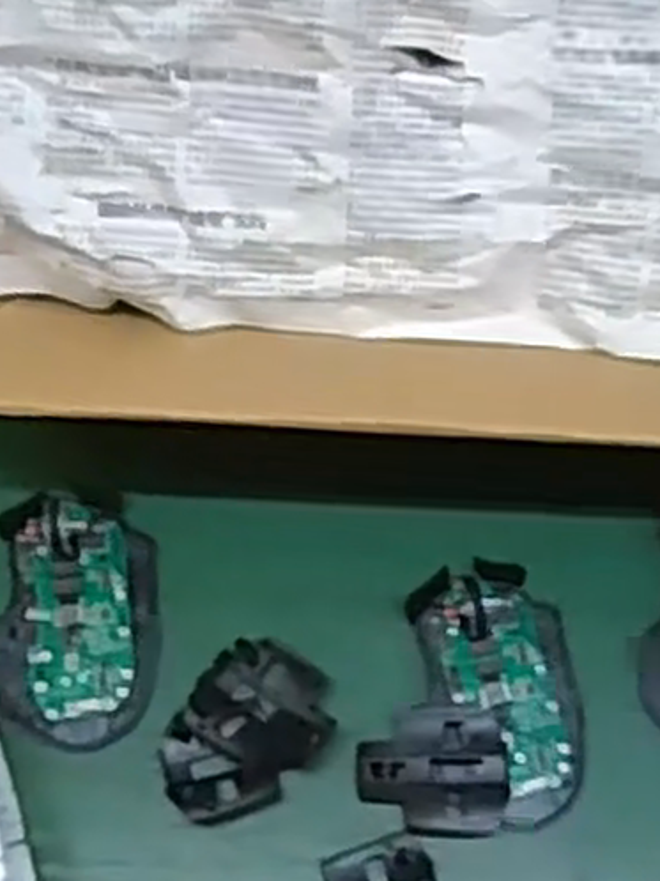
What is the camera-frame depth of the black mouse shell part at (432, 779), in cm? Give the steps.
Edge pixels: (355, 769), (508, 769)
Real size parallel to the image plane ≈ 6.6 cm
Apparent size = 508 - 355 = 153 px
Focal length ≈ 1360 px
Depth = focal length · real size / apparent size = 1360 · 6.6 / 153 = 58.7 cm
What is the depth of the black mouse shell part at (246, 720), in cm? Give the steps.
Edge pixels: (307, 659), (179, 809)
Real size parallel to the image plane ≈ 8.5 cm
Apparent size = √((307 - 179)² + (809 - 659)²) = 197 px
Depth = focal length · real size / apparent size = 1360 · 8.5 / 197 = 58.7 cm
